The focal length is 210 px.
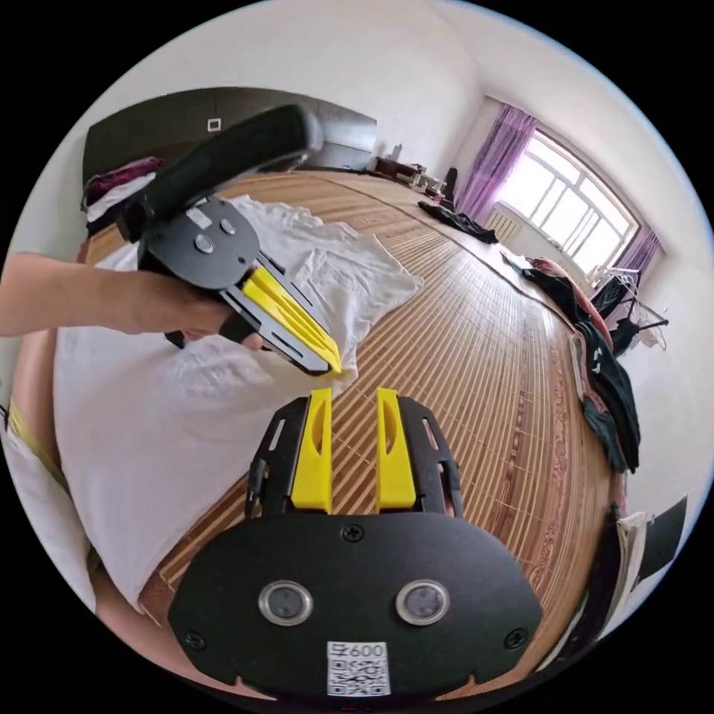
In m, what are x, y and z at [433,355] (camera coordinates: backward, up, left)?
(-0.293, 0.015, -0.118)

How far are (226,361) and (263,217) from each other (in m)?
0.397

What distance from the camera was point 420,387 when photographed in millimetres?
255

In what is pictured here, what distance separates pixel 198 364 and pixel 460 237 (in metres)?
0.959

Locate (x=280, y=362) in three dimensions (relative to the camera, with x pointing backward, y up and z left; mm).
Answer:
(-213, 4, 76)

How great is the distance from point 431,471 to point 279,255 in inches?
14.45

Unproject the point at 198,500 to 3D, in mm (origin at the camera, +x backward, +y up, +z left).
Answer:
(-120, -107, 124)

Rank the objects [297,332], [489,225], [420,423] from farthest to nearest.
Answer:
[489,225], [297,332], [420,423]

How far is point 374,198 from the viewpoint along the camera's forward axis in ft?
2.328

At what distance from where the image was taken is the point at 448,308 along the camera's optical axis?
1.229 ft

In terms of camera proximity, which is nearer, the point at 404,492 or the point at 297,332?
the point at 404,492

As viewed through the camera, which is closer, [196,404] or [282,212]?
[196,404]

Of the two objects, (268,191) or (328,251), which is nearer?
(328,251)

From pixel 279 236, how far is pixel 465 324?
1.309 ft

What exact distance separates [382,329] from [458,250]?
21.46 inches

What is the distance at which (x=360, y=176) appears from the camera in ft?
3.466

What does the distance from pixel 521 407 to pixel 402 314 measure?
25.4 centimetres

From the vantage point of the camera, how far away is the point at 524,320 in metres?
0.456

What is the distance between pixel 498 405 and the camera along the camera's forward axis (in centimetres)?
27.6

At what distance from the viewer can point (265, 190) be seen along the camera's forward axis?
510 mm

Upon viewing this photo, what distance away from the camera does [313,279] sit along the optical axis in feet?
0.978

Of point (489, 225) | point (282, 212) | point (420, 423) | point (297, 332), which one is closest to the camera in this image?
point (420, 423)

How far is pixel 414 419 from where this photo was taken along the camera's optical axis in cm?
8.9
